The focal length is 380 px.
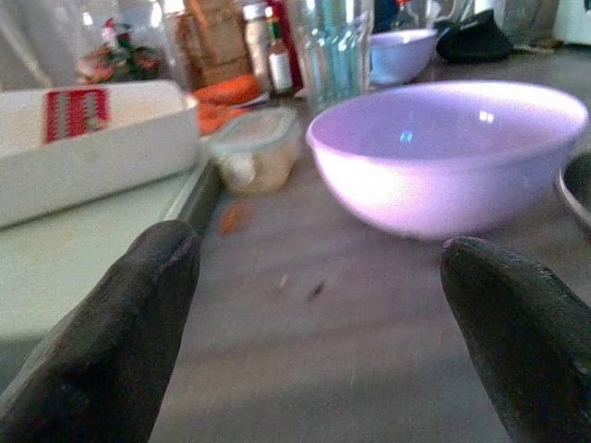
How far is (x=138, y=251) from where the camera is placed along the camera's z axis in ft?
0.256

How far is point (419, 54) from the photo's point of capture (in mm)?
505

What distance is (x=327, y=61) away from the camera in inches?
14.69

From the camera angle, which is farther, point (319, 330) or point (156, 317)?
point (319, 330)

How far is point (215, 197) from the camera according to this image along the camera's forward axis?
30.0 cm

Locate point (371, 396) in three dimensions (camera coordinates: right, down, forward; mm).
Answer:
(27, 66, 141)

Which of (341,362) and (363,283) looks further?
(363,283)

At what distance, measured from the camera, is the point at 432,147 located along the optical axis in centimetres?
25.8

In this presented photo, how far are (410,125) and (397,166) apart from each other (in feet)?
0.399

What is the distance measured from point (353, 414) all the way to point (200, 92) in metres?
0.571

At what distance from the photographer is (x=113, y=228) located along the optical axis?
0.834 feet

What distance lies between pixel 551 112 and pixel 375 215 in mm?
119

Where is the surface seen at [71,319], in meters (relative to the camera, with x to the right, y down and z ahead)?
(-0.037, 0.016, 0.061)

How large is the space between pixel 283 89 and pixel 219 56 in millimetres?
120

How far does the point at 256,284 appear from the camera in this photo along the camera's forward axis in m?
0.207

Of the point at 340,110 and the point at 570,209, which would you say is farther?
the point at 340,110

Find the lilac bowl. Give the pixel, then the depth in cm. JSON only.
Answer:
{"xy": [444, 148], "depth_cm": 25.6}

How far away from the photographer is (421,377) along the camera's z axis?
0.144m
